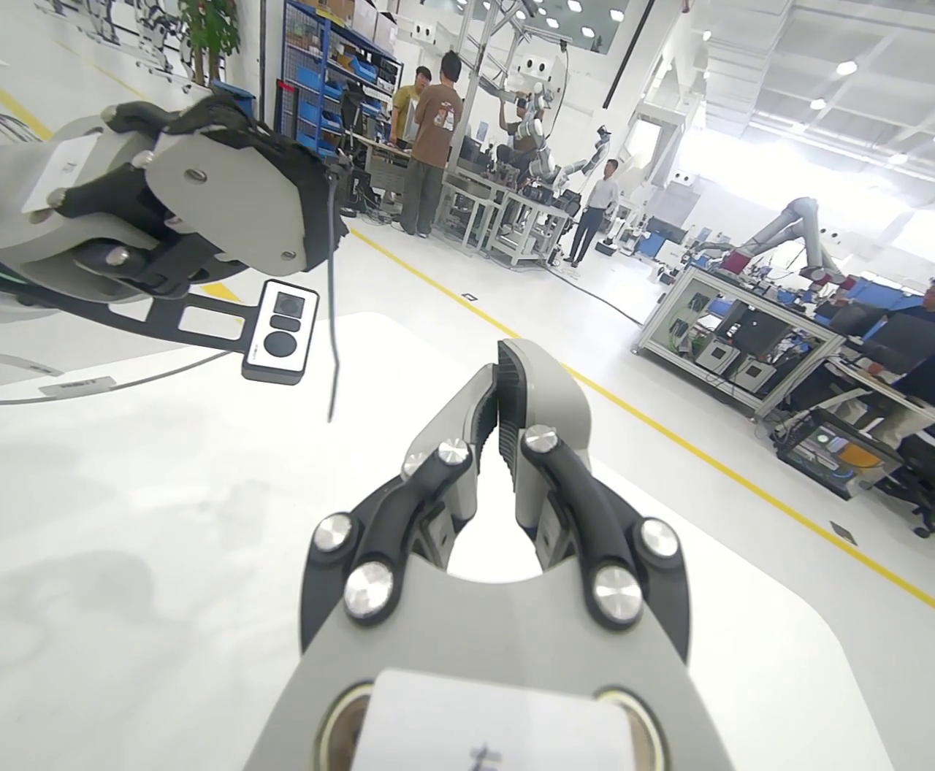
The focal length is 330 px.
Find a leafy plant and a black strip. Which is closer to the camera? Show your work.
Leafy plant: at (212, 20), depth ≈ 369.3 cm
Black strip: at (640, 28), depth ≈ 470.1 cm
Compare the depths: 369.3 < 470.1
Answer: leafy plant
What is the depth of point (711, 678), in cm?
37.8
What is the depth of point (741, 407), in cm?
305.6
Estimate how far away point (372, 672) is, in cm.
5.0
